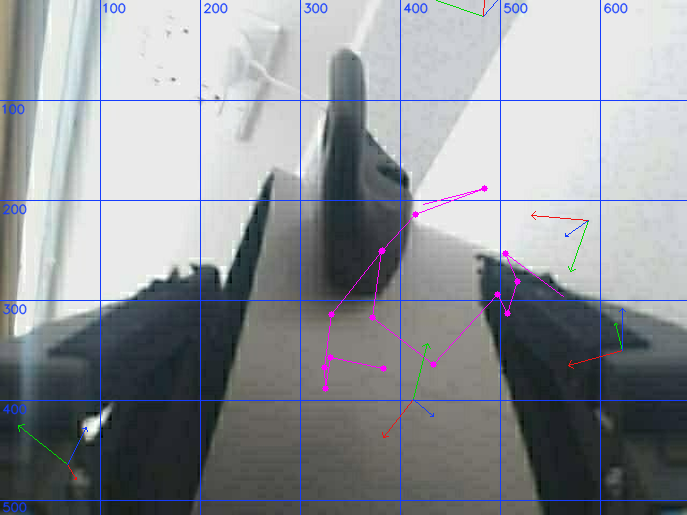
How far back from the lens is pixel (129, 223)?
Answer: The image puts pixel (129, 223) at a depth of 62.7cm.
